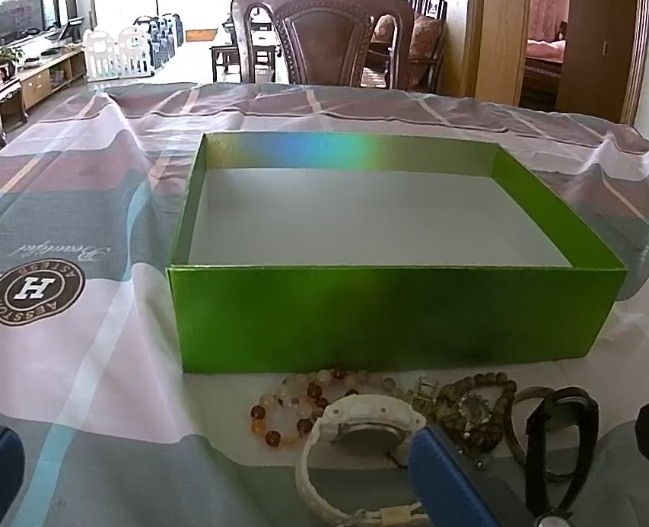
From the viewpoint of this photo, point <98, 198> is 0.42 m away.
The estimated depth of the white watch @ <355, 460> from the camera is 0.22 m.
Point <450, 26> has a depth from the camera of 2.37 m.
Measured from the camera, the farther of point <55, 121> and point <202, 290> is point <55, 121>.
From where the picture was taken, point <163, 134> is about 0.59 m away.
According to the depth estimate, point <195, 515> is 0.18 m from the camera.
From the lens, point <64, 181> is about 0.46 m away.
